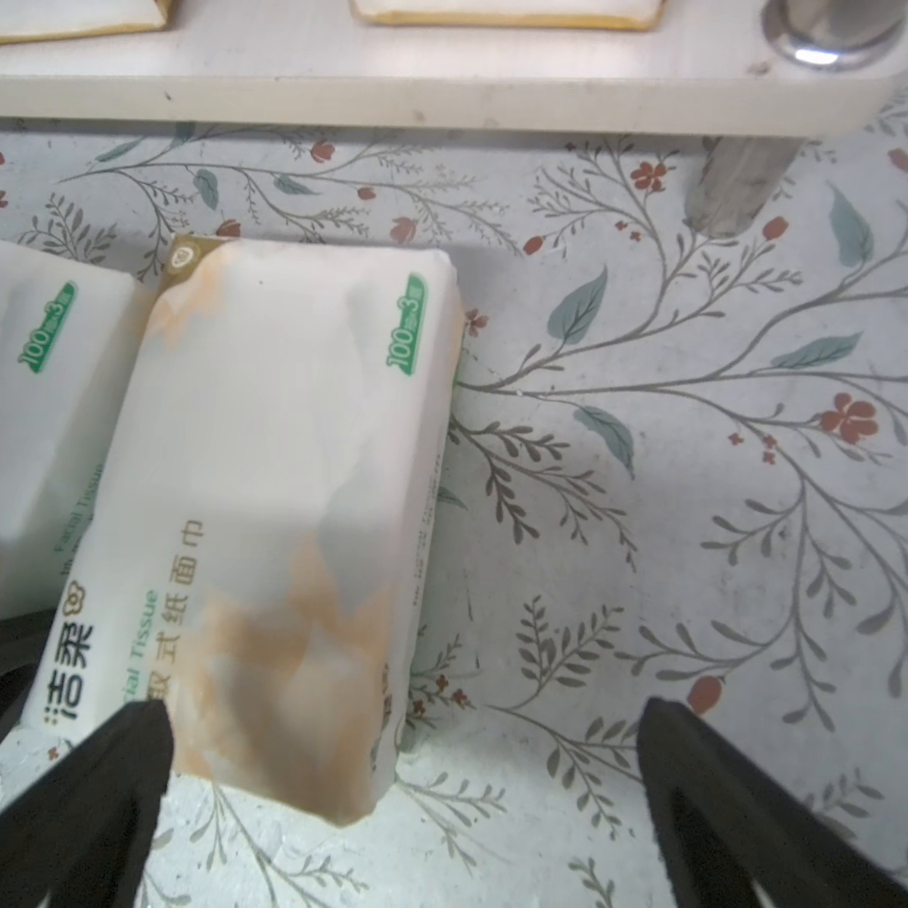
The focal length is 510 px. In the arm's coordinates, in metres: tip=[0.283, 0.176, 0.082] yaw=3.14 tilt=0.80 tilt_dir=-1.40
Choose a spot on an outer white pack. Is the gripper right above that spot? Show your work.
Outer white pack: at (240, 600)
Spot straight below the gripper: (445, 690)
Offset right in the image ≈ -0.042 m
Offset up in the image ≈ 0.023 m
Image right, in the arm's axes = (cos(yaw), sin(yaw)) = (cos(3.14), sin(3.14)) = (-1.000, 0.002)
Image up, in the arm's axes = (-sin(yaw), cos(yaw)) = (-0.002, -1.000)
Move = offset right × image right + offset up × image up = -0.042 × (-1.000, 0.002) + 0.023 × (-0.002, -1.000) = (0.042, -0.023) m
New position = tip + move = (0.283, 0.176) + (0.042, -0.023) = (0.325, 0.153) m
Length of the move = √(0.042² + (-0.023)²) = 0.048 m
Lined up (within 0.02 m)? 0.048 ≥ 0.02, so no
